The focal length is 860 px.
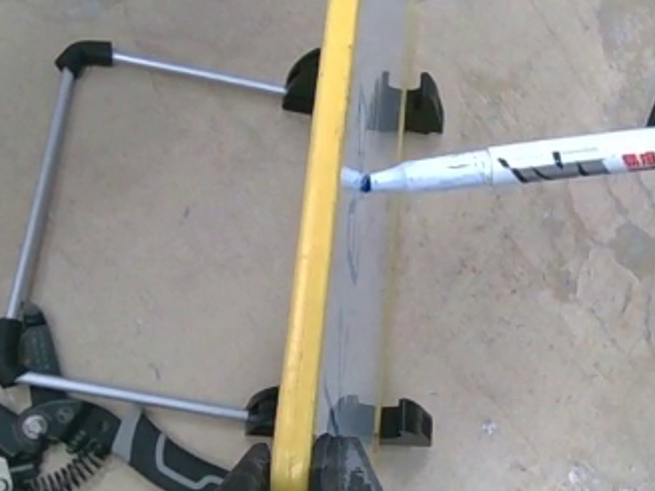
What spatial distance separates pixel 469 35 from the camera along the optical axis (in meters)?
0.44

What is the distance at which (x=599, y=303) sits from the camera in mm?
400

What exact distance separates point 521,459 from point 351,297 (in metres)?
0.22

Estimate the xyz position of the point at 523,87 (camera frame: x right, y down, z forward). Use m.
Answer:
(0.099, -0.079, 0.438)

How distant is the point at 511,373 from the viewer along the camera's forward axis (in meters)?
0.38

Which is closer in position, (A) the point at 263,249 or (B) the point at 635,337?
(A) the point at 263,249

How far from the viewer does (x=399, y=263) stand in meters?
0.39

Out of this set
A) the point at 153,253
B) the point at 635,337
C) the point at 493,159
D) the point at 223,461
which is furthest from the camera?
the point at 635,337

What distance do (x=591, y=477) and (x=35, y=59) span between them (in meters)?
0.30

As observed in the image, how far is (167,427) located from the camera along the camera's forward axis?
0.33 metres

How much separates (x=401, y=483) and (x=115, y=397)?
120mm

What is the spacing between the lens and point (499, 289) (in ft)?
1.28

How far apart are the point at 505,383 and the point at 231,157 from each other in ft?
0.51

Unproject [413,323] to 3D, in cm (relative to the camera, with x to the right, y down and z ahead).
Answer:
(3.8, 3.5, 37.5)

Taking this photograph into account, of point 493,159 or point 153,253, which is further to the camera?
point 153,253

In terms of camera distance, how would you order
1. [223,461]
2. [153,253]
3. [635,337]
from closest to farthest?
[223,461] → [153,253] → [635,337]

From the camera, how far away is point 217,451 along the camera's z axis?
0.34 meters

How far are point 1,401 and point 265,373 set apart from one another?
0.334ft

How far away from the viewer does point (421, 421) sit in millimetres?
338

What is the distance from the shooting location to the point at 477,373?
0.37 m

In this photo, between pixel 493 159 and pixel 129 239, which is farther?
pixel 129 239

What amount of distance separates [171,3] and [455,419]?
23.0cm

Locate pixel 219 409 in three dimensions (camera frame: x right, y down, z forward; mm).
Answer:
(-43, 65, 338)
